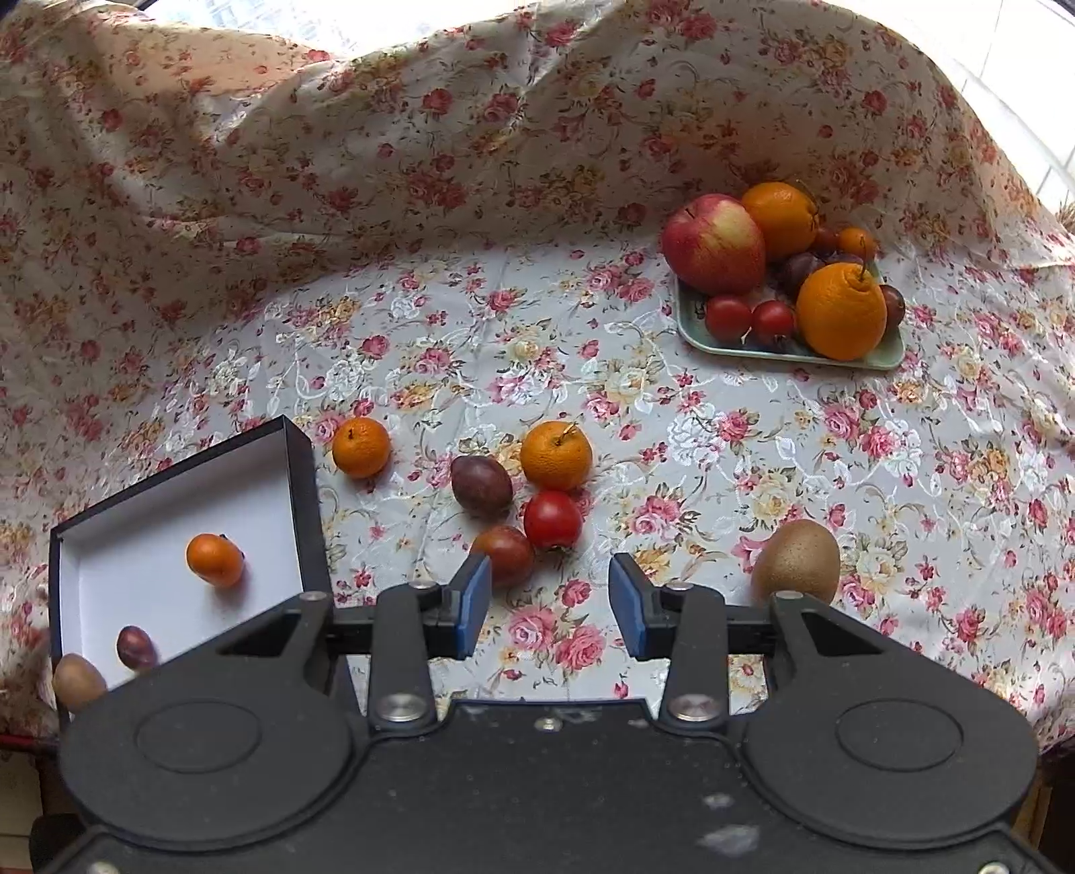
Q: Which is closer to where the photo was taken from, the tomato seen at (550, 520) or the kiwi seen at (800, 557)?
A: Should be the kiwi.
Q: Estimate the true distance between the tomato seen at (550, 520) and the kiwi seen at (800, 557). A rough figure will do.
A: I'd say 14 centimetres.
Q: Judging by the image, how wide do you think the tomato seen at (550, 520) is? A rough figure will do.
A: That'd be about 3 centimetres.
Q: Estimate the distance from the camera to the apple seen at (711, 244). A rough figure will do.
A: I'd estimate 31 centimetres.
